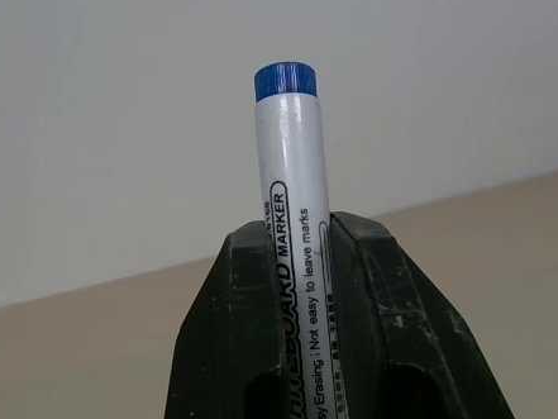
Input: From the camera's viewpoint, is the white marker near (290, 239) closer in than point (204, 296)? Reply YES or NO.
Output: NO
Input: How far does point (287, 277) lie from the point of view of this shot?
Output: 9.2 cm
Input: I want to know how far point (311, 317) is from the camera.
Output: 9.0 cm
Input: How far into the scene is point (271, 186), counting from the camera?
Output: 9.6 cm
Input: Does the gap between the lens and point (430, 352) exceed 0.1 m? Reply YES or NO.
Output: NO
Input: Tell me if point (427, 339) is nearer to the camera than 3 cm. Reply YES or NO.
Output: NO
